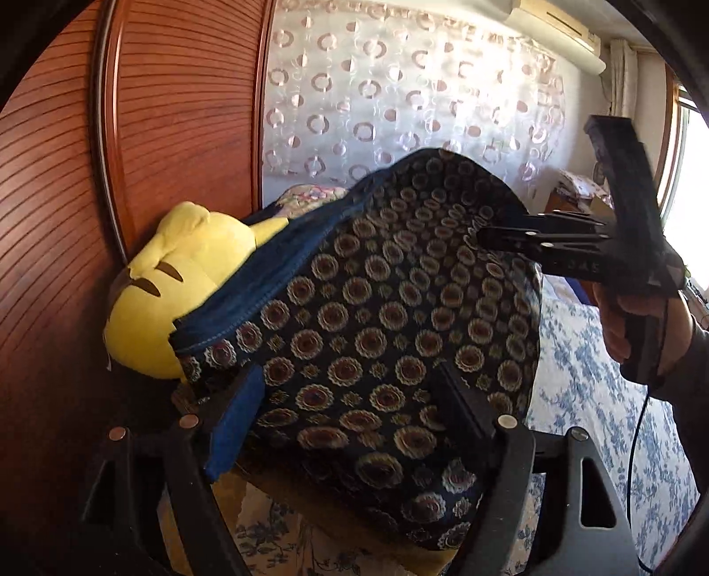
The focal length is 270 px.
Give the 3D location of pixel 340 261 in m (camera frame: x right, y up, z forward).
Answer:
(-0.004, 0.021, 0.154)

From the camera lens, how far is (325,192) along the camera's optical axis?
42.89 inches

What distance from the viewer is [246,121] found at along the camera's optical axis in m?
0.72

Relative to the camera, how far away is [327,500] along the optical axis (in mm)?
82

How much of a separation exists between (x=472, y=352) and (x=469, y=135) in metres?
1.90

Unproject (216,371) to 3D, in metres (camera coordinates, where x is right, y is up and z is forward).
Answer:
(-0.056, -0.032, 0.105)

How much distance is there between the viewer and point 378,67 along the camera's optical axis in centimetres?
124.9

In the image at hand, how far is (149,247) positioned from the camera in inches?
14.53

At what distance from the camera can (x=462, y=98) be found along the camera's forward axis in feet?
4.30

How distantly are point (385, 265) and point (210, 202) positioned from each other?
26.23 inches

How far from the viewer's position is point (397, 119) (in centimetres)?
146.7

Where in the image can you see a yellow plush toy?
(177, 283)

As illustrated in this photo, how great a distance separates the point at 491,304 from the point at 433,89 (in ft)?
5.99

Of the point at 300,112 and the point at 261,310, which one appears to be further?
the point at 300,112

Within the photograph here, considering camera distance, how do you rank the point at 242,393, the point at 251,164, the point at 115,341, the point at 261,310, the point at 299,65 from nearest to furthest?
the point at 242,393 < the point at 261,310 < the point at 115,341 < the point at 251,164 < the point at 299,65

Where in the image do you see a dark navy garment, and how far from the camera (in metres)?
(377, 320), 0.139 metres

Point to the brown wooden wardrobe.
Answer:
(177, 110)

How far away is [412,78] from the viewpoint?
1275mm

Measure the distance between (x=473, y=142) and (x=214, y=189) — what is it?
1659 mm

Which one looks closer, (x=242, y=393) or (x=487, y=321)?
(x=242, y=393)

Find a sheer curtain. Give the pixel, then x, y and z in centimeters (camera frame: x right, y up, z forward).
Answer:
(399, 89), at (32.4, 130.9, 133.8)

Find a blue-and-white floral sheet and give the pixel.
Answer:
(597, 398)
